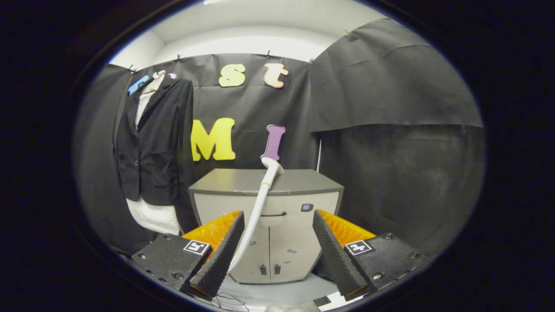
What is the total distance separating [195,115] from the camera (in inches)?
30.25

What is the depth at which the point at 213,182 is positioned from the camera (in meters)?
0.43

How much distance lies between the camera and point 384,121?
388mm

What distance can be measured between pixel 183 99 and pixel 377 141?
2.729ft

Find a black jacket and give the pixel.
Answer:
(151, 143)

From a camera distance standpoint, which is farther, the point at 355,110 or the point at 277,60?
the point at 277,60

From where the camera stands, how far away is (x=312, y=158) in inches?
37.19

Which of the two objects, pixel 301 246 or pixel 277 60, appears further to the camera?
pixel 277 60

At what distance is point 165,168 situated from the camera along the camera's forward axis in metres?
0.37

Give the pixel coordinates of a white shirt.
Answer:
(153, 216)

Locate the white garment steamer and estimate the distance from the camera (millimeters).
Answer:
(265,186), 379 millimeters

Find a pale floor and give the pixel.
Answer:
(281,293)

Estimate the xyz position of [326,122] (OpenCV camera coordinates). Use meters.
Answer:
(0.251, -0.226, 0.734)

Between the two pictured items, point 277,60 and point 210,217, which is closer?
point 210,217

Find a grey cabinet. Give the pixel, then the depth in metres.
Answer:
(243,179), 0.492 metres

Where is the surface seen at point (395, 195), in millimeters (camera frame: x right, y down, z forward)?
(442, 168, 384)

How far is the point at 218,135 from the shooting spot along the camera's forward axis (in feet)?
2.71

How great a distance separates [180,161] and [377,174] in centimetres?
79.0

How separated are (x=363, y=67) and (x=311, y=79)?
0.52 metres

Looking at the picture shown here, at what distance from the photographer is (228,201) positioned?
375 mm

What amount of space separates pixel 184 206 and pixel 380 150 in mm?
849

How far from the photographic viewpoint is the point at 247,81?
822mm
